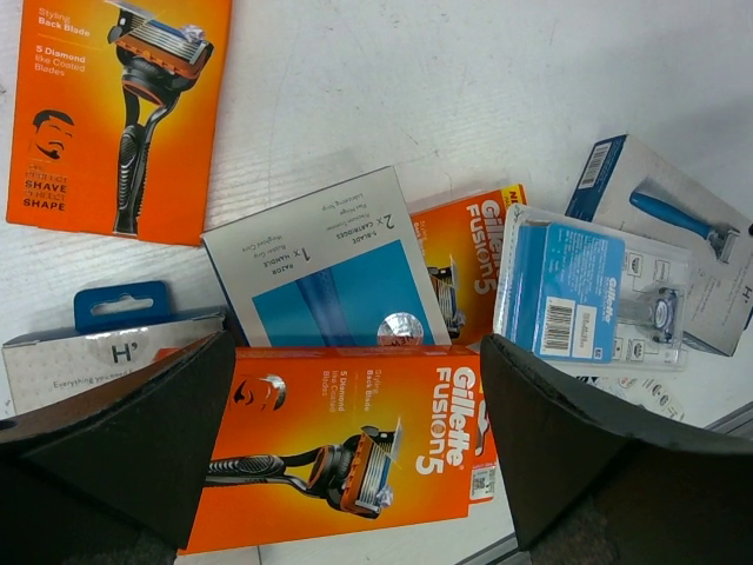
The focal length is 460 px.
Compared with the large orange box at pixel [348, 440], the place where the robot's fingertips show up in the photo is higher.
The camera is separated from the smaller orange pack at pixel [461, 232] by 31.9 cm.
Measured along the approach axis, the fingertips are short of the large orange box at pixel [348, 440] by 1.1 cm.
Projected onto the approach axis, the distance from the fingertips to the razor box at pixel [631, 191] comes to 19.6 cm.
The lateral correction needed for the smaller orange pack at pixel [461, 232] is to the right.
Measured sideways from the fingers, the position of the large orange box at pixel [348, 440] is 0.9 cm to the left.
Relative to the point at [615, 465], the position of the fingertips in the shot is higher.
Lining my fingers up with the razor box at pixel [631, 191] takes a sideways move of 19.5 cm to the right.
